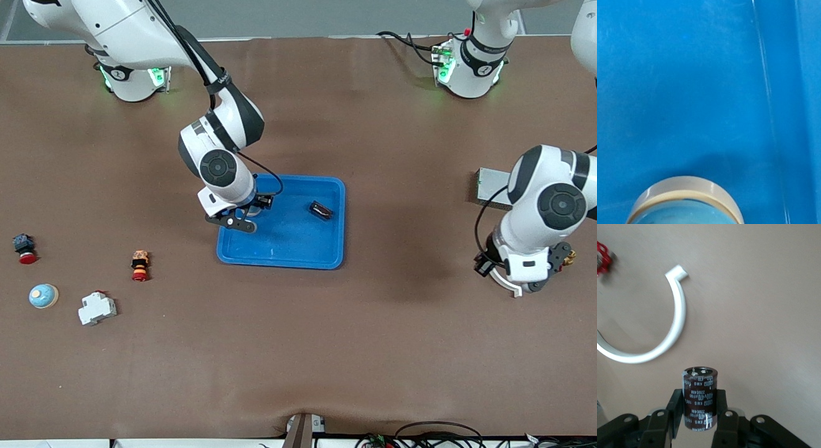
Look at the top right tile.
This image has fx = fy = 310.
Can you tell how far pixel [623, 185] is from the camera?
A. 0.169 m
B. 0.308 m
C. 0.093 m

A

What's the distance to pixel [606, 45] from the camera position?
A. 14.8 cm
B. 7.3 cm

A

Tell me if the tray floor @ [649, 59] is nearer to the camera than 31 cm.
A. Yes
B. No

A

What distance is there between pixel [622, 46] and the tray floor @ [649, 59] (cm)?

1.4 cm.

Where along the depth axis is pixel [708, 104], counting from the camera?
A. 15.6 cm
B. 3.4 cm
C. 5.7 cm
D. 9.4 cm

A

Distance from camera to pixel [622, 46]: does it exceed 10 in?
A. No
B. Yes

A

